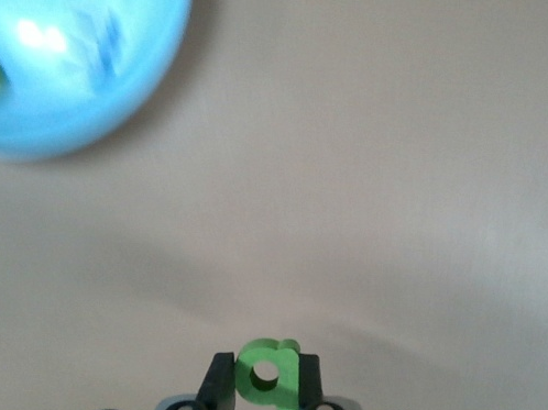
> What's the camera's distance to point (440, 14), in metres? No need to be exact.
From the lens, point (440, 14) is about 0.24 m away.
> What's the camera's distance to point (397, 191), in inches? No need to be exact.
From the viewpoint of this photo, point (397, 191) is 10 in away.
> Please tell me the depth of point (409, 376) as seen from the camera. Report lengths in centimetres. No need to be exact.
The estimated depth of point (409, 376) from the camera is 24 cm.
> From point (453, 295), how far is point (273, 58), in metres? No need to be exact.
The 3D distance between point (453, 295) and point (273, 58) comes to 0.17 m.
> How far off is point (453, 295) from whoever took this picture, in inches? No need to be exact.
The range from the camera to point (453, 295) is 10 in.
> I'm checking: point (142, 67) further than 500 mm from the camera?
no
